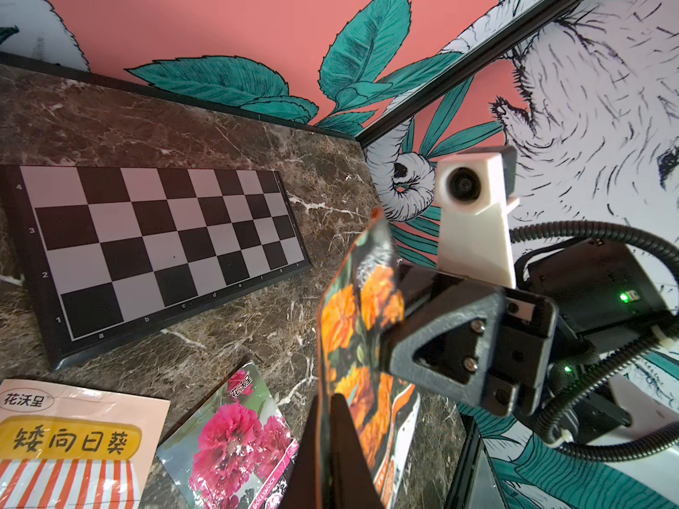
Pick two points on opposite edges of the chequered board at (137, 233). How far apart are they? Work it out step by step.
Actual span ≈ 27.1 cm
Endpoints: (23, 268), (282, 189)
Span in the image = √((282 − 23)² + (268 − 189)²) = 271 px
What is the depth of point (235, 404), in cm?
30.0
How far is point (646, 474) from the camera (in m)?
0.547
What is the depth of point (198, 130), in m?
0.372
